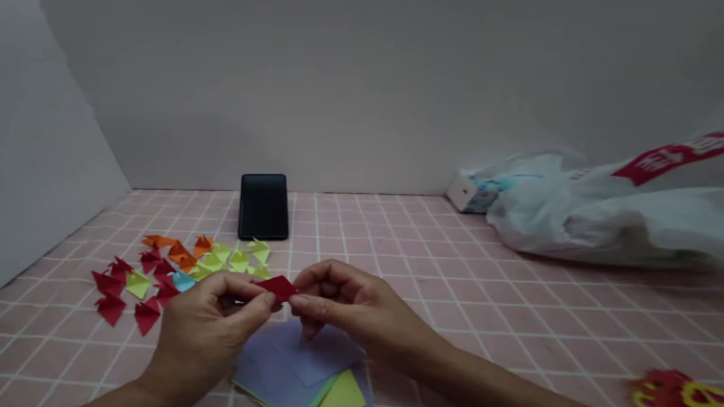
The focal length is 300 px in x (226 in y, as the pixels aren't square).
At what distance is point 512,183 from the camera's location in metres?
0.574

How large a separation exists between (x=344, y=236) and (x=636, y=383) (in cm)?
34.4

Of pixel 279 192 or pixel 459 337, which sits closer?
pixel 459 337

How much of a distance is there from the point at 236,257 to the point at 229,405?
0.739 ft

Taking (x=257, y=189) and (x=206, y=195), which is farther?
(x=206, y=195)

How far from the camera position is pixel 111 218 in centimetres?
41.3

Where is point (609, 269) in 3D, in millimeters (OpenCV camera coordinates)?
(316, 125, 498)

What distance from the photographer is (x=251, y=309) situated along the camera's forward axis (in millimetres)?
194

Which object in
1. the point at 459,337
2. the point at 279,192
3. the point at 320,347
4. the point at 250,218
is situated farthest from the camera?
the point at 279,192

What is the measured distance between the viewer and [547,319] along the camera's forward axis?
377 millimetres

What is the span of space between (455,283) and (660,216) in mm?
211

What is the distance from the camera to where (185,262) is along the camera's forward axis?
332mm

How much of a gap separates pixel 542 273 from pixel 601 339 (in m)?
0.119

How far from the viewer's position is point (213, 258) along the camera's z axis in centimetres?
34.8

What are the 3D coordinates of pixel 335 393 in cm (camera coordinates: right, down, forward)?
(-1.8, 21.1, 22.4)

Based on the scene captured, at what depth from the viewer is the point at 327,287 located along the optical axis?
25.7cm

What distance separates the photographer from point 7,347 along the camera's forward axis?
18.0 centimetres

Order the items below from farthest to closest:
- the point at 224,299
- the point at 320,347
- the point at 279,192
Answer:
the point at 279,192 → the point at 320,347 → the point at 224,299

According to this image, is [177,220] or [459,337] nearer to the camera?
[459,337]

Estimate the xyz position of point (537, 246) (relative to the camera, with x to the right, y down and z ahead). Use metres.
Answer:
(0.219, 0.082, 0.471)

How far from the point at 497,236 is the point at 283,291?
0.404 metres

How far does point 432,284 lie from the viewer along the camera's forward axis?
0.396 m

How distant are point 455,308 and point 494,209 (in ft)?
0.864
